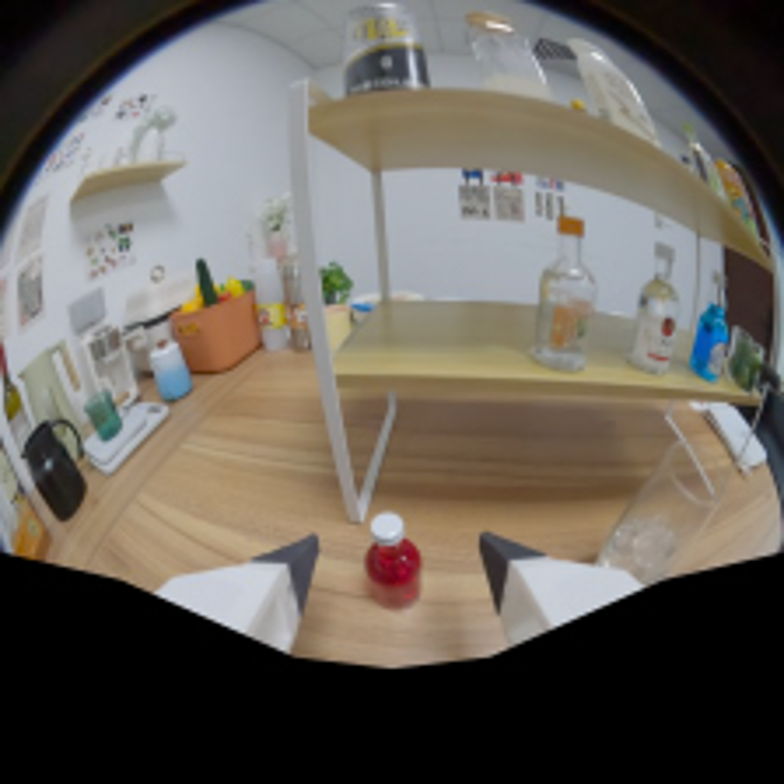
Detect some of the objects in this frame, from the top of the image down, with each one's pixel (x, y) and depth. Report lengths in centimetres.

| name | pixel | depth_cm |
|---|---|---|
| clear glass bottle | [292, 271] | 58.0 |
| green potted plant | [337, 285] | 128.5 |
| clear glass bottle | [568, 292] | 14.9 |
| orange basket | [211, 341] | 54.8 |
| blue white bottle | [173, 376] | 48.0 |
| red bottle | [393, 561] | 16.6 |

